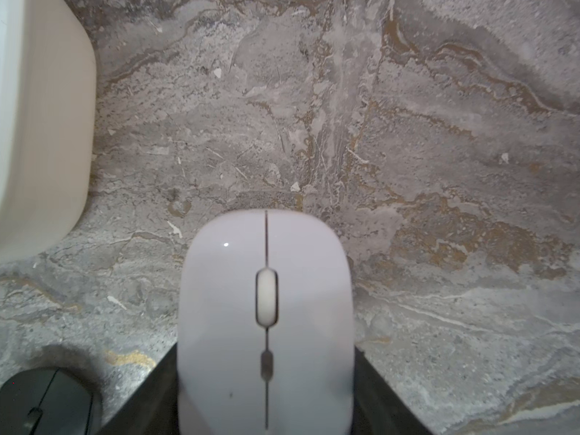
camera-to-surface at (468, 61) distance ... 7 inches
farther one between the surface at (80, 400) and the surface at (399, 352) ... the surface at (399, 352)
line length the surface at (406, 207) to the surface at (358, 112) ... 3 inches
